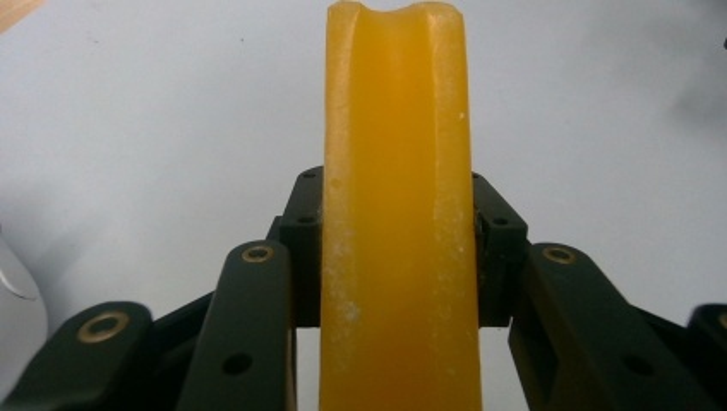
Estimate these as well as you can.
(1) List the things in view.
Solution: A yellow-orange block with a grooved face, black gripper fingers with brass-coloured rings, a white surface and part of a rounded white object at the left edge.
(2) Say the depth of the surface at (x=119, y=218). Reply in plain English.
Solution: The distance from the camera to the surface at (x=119, y=218) comes out to 22 cm.
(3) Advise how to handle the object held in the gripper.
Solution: Grip it evenly from both sides with moderate force so it doesn't slip or get dented.
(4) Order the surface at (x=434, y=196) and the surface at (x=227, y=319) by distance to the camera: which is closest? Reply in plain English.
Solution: In the depth comparison of the surface at (x=434, y=196) and the surface at (x=227, y=319), the closer one is the surface at (x=227, y=319).
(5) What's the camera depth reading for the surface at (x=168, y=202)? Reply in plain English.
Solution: Along the camera's viewing axis, the surface at (x=168, y=202) is 22 cm out.
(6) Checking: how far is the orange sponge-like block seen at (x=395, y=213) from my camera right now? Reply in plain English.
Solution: The distance from the camera to the orange sponge-like block seen at (x=395, y=213) comes out to 8 cm.
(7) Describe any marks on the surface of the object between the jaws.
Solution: It has pale, whitish speckles and scuffs scattered over its surface.
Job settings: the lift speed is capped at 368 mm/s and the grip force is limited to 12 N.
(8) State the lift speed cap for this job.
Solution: 368 mm/s
